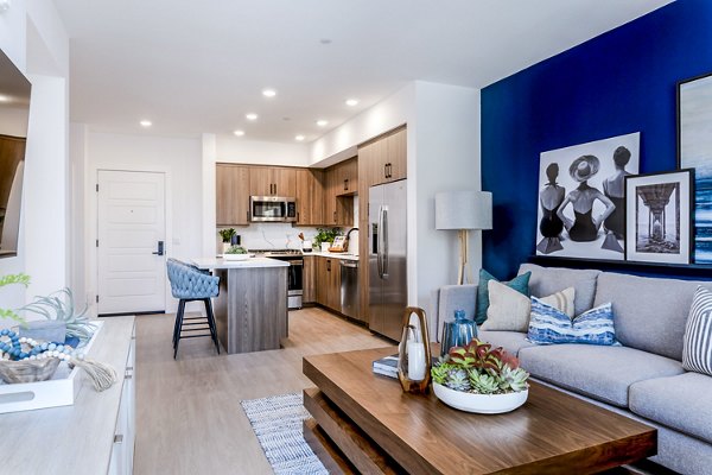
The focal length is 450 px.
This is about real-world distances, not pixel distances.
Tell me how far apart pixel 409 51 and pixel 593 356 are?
2637mm

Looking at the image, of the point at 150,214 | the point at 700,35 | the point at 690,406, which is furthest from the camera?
the point at 150,214

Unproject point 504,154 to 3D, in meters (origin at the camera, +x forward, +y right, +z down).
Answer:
(4.41, 1.45, -0.80)

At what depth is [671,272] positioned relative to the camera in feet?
9.95

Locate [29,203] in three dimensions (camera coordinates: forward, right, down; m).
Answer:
(2.95, -2.13, -0.22)

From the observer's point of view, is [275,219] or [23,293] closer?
[23,293]

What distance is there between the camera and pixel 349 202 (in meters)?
7.20

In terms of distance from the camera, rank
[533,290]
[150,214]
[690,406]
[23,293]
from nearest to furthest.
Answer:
[690,406]
[23,293]
[533,290]
[150,214]

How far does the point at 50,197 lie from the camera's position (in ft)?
9.87

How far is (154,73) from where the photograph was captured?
163 inches

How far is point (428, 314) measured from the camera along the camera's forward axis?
426 cm

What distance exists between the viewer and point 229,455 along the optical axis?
240cm

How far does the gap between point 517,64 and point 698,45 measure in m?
1.43

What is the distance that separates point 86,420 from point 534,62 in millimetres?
4153

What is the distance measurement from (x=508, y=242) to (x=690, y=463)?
2.61 metres

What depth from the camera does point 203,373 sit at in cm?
380

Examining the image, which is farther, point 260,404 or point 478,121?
point 478,121

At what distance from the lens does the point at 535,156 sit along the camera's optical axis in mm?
4082

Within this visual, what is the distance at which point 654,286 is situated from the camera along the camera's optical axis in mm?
2783

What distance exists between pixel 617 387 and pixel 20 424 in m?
2.44

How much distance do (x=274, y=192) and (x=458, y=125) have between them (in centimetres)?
350

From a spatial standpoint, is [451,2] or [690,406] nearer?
[690,406]

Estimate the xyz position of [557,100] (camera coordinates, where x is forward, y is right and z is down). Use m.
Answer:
(3.85, 1.71, -1.17)
